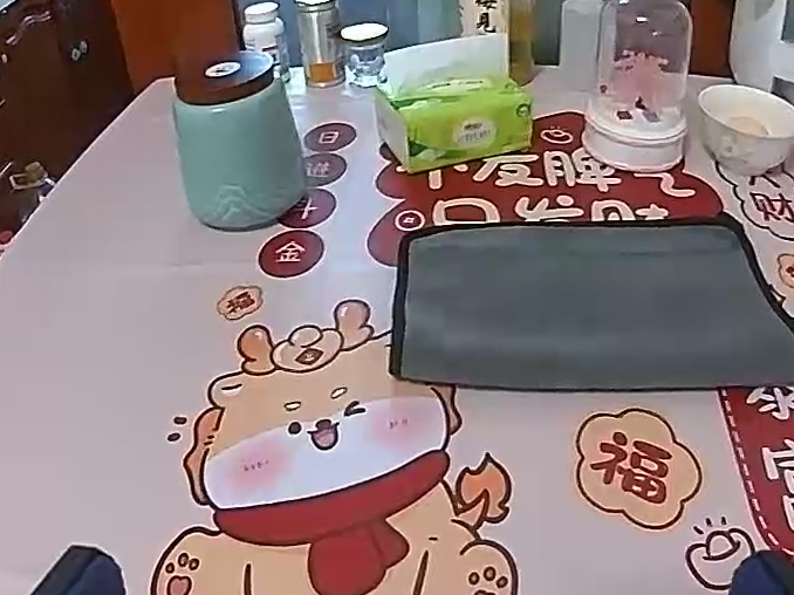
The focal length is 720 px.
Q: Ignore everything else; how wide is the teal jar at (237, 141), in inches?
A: 4.1
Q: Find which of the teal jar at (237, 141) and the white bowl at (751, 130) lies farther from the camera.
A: white bowl
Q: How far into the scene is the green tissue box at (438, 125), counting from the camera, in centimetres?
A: 65.1
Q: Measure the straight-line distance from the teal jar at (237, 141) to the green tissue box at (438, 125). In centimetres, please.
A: 19.2
